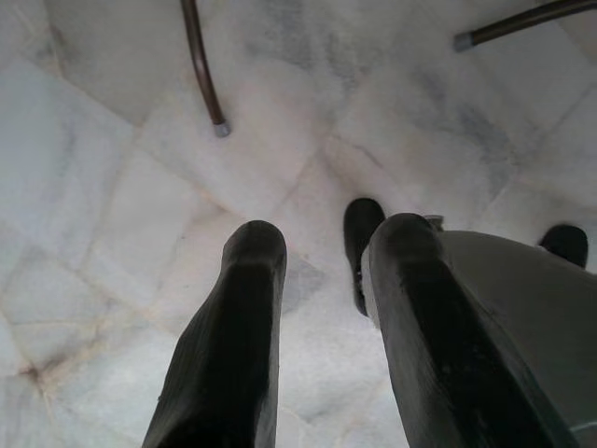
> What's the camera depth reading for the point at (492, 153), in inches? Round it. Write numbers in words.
twenty-two inches
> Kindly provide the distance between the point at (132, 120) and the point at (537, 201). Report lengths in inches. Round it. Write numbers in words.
twenty-five inches
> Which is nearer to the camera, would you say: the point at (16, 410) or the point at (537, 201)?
the point at (537, 201)
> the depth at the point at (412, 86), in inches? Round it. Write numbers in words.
twenty-two inches
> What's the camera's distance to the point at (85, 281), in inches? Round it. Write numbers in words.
twenty-five inches
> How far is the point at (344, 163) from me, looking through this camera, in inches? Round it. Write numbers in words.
twenty-three inches
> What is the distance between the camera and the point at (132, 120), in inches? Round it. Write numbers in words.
twenty-four inches
